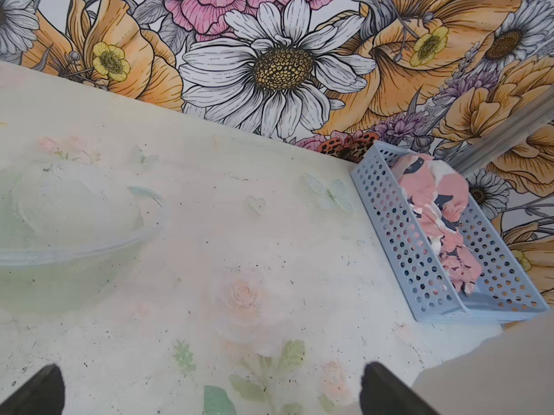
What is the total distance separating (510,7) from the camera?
58.3 cm

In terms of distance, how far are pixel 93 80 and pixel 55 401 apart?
52.0 centimetres

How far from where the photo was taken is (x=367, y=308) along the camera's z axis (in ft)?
1.687

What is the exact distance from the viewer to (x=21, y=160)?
32.3cm

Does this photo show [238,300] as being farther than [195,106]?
No

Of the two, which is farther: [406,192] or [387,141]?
[387,141]

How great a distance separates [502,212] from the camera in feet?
2.687

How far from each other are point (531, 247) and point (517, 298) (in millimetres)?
155

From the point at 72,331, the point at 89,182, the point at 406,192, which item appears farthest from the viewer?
the point at 406,192

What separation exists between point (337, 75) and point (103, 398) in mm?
573

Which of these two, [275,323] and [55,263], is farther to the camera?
[275,323]

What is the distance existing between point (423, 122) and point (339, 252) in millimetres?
373

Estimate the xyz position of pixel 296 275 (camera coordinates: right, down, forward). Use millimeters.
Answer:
(24, 96, 471)

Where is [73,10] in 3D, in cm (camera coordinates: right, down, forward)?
(-28.4, -26.0, 38.3)

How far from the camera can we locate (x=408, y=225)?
590mm

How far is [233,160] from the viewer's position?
539 millimetres

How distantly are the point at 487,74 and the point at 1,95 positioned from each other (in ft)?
2.761

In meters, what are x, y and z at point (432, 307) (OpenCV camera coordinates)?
(0.235, 0.147, 0.540)

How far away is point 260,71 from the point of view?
0.538 m

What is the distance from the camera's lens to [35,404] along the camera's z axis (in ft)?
0.216

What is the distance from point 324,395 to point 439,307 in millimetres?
244

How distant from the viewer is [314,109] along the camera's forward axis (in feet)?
2.084

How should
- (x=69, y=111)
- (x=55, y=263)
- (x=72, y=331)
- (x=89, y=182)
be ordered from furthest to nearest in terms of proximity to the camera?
(x=69, y=111)
(x=89, y=182)
(x=55, y=263)
(x=72, y=331)
